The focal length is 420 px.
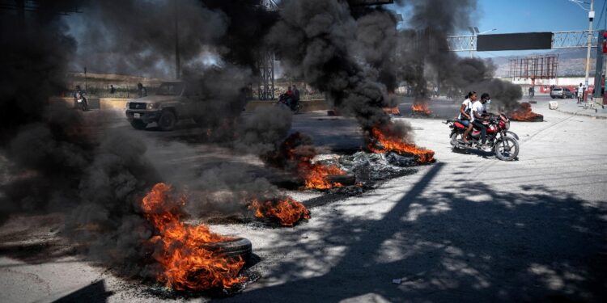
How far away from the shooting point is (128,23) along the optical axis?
566 centimetres

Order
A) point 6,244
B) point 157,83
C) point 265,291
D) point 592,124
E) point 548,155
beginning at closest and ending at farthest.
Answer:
1. point 265,291
2. point 6,244
3. point 157,83
4. point 548,155
5. point 592,124

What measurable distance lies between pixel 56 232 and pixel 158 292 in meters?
2.41

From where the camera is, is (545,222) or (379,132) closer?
(545,222)

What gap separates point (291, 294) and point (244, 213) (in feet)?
8.22

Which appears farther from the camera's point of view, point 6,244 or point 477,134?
point 477,134

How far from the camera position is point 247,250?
4.35 m

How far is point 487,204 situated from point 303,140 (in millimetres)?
4215

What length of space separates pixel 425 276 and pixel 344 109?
822 cm

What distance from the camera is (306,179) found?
808 centimetres

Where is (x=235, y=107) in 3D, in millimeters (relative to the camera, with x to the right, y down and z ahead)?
(-1560, -1027, 9672)

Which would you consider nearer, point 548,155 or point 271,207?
point 271,207

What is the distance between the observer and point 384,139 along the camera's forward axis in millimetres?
11789

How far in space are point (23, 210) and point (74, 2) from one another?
9.91 ft

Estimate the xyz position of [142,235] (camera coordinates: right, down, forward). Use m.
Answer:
(-1.68, 0.88, 4.39)

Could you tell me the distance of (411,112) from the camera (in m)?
26.1

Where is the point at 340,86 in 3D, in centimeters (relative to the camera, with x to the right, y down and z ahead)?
(102, -181, 1159)

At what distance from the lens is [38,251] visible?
4.75 m

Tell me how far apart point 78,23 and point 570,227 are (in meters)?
6.96

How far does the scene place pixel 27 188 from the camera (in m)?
5.73

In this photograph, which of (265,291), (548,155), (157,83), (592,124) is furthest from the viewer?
(592,124)

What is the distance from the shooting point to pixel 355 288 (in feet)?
12.9

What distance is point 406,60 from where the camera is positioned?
20.0m
